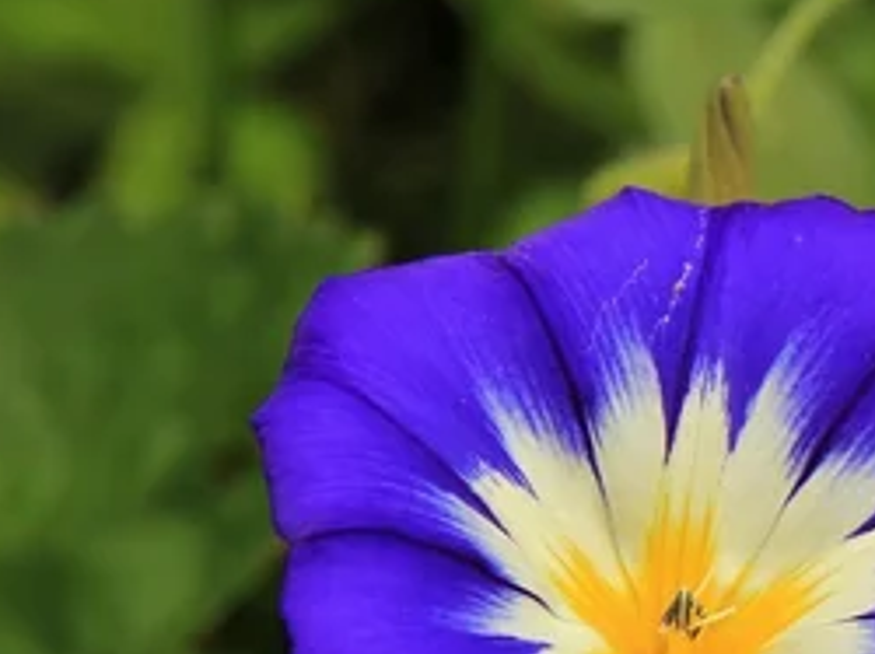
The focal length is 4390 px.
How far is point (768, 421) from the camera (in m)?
0.181
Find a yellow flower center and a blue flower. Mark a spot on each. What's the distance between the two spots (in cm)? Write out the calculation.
Yellow flower center: pixel (684, 610), depth ≈ 17.8 cm
Blue flower: pixel (698, 536), depth ≈ 18.3 cm
Gap across the image ≈ 0.3 cm
Depth gap = 18.3 − 17.8 = 0.5 cm
Straight-line distance = √(gap across the image² + depth gap²) = √(0.3² + 0.5²) = 0.6 cm
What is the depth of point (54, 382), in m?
0.270
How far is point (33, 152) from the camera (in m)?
0.358
